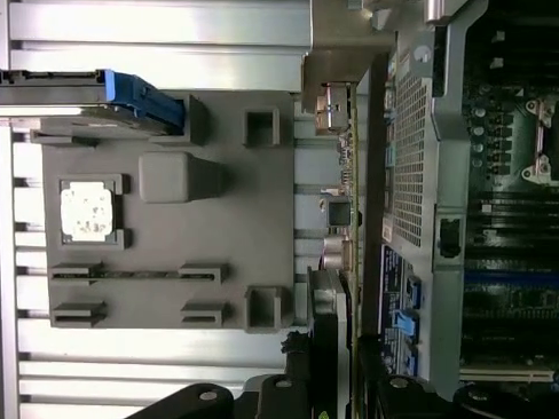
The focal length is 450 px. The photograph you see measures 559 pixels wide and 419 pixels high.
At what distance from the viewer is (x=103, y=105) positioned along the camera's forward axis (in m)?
0.25

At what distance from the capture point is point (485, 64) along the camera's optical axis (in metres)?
0.36

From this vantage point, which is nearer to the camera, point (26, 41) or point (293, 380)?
point (293, 380)

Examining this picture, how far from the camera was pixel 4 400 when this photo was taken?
1.400 feet

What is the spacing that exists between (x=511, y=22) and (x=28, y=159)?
42.6cm

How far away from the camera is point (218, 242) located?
0.40m

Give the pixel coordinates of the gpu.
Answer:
(337, 220)

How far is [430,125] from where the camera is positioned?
23.6 centimetres

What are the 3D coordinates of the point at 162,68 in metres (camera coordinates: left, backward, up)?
(0.101, -0.399, 0.123)

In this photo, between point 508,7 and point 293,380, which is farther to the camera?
point 508,7

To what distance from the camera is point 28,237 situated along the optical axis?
0.42 m

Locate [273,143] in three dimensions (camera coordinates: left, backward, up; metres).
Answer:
(0.005, -0.354, 0.051)

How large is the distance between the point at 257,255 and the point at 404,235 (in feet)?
0.49

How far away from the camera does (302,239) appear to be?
0.40 metres

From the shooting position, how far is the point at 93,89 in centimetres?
24.6

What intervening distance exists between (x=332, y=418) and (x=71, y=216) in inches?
12.66

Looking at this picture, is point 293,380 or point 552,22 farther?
point 552,22

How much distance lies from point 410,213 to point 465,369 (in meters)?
0.18
